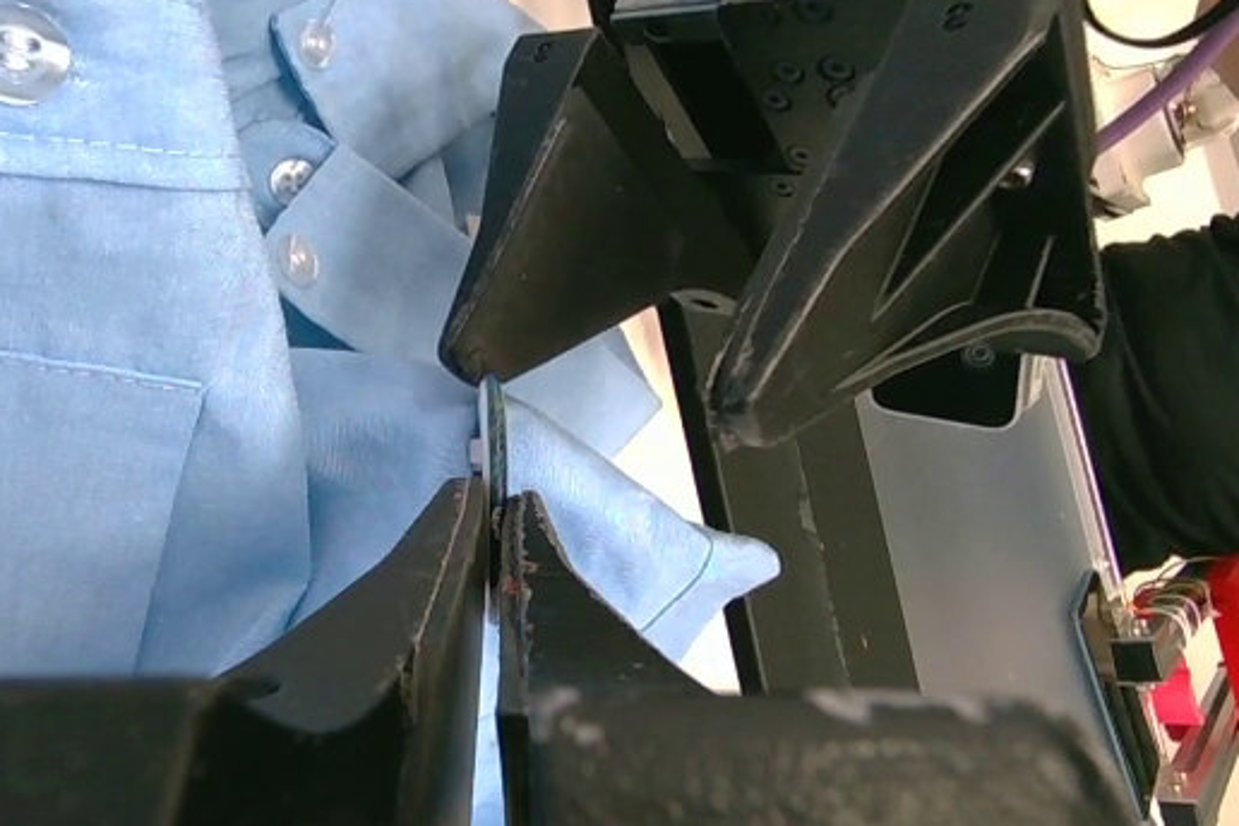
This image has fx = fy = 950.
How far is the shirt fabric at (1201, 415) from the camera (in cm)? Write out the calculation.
Physical size ≈ 33.4 cm
Endpoints: (1161, 238), (1232, 552)
Size in pixels = sqrt((1232 - 1161)^2 + (552 - 238)^2) = 322 px
Distance = focal length * physical size / size in pixels = 950 * 33.4 / 322 = 98.5 cm
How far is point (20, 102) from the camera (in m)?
0.11
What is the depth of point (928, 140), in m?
0.14
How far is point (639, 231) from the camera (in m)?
0.20
